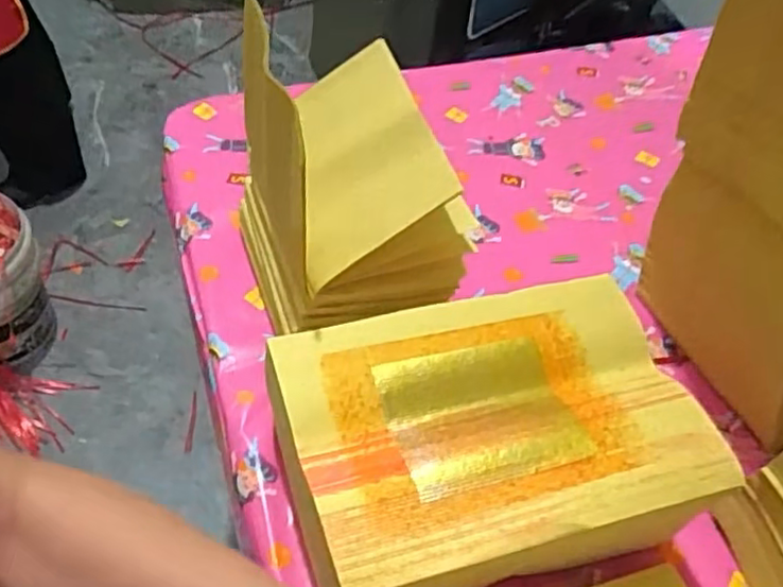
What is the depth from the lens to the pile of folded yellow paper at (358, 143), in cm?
51.4
